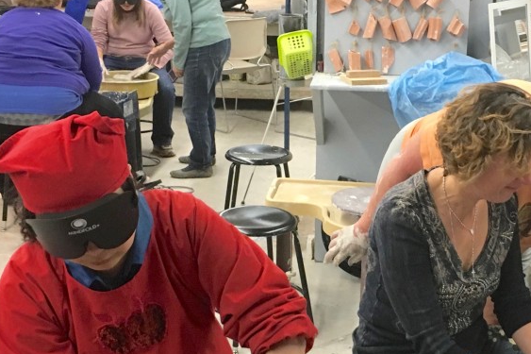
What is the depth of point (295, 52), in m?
3.709
